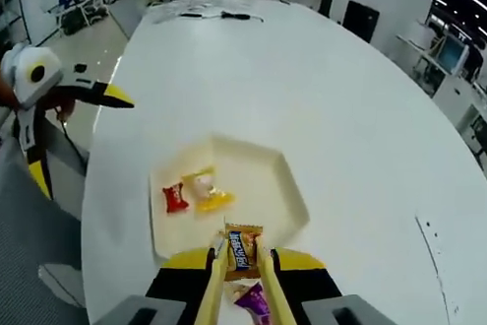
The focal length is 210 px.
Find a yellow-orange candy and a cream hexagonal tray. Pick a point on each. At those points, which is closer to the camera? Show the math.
Yellow-orange candy: at (210, 192), depth ≈ 27.2 cm
Cream hexagonal tray: at (269, 177), depth ≈ 31.7 cm
Comparison: 27.2 < 31.7
Closer to the camera: yellow-orange candy
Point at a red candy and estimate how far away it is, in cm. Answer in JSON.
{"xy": [173, 199], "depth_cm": 27.1}
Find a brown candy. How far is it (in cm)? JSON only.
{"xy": [242, 251], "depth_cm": 12.2}
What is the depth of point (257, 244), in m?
0.123
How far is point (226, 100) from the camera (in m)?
0.431
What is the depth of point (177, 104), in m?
0.413
